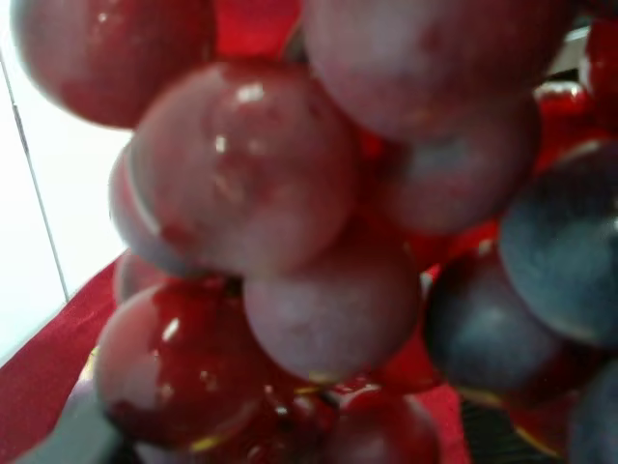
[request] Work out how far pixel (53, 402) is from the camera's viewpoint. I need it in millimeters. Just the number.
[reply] 90
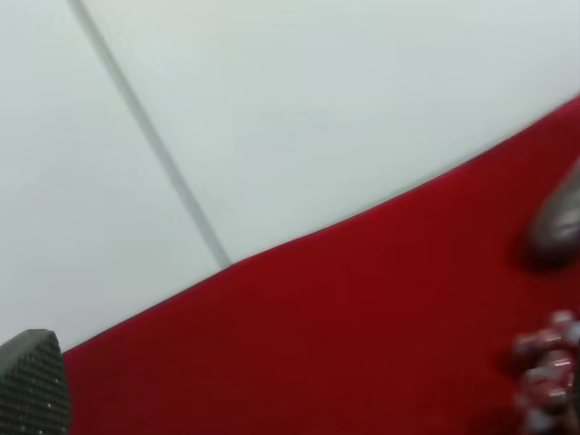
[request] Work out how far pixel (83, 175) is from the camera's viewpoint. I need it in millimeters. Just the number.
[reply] 492
